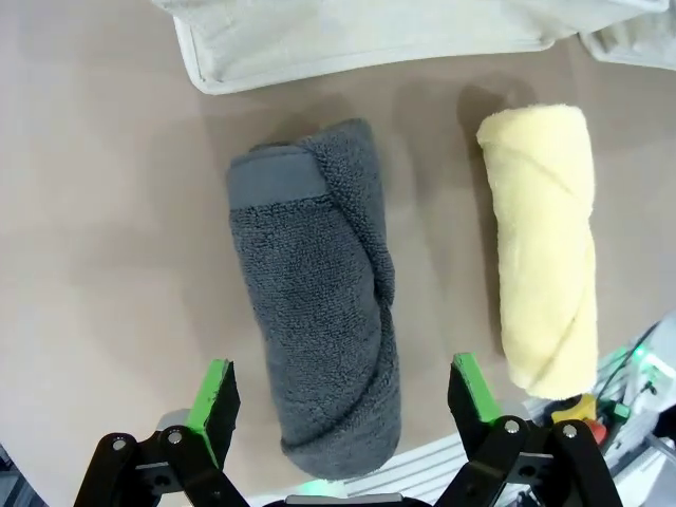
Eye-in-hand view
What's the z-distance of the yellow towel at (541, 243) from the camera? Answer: Approx. 21.8 centimetres
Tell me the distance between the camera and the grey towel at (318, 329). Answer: Approx. 18.5 centimetres
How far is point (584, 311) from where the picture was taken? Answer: Approx. 22.3 centimetres
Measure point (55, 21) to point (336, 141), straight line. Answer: Approx. 22.2 centimetres
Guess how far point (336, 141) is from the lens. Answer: Approx. 16.3 centimetres
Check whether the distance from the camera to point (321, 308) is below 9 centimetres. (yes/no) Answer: No
